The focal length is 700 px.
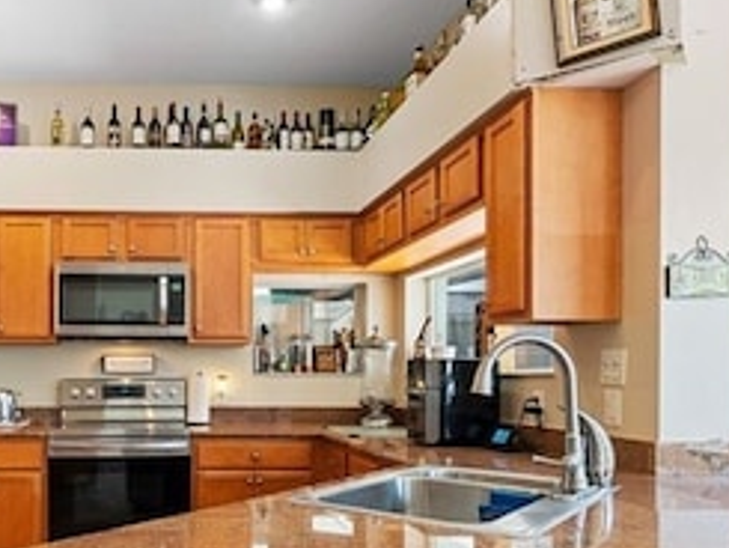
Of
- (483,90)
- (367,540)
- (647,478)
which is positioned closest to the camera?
(367,540)

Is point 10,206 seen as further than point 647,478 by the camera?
Yes

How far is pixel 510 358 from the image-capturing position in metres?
3.14

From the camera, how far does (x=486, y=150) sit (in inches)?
105

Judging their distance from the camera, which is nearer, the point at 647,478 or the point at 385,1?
the point at 647,478

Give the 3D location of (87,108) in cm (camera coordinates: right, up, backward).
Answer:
(-174, 102, -418)

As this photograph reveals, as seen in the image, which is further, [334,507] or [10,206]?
[10,206]

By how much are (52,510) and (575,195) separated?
273 centimetres

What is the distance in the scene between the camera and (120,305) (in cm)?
372

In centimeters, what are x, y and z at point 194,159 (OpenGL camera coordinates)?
(-100, 64, -394)

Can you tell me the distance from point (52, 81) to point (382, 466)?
3073mm

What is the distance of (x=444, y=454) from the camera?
109 inches

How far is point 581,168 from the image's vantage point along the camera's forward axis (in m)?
2.42

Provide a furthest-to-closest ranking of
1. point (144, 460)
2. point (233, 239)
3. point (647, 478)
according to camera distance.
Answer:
point (233, 239), point (144, 460), point (647, 478)

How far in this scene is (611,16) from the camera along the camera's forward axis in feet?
7.46

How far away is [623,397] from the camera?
7.75 feet

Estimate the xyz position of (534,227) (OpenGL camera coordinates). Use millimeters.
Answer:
(471, 122, -2346)

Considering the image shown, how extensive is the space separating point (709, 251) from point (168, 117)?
3099mm

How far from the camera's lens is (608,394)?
2428 millimetres

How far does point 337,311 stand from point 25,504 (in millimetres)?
2169

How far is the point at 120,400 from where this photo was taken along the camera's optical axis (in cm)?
385

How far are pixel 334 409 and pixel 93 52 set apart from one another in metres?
2.49

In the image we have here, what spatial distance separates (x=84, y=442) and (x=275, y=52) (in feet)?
7.77
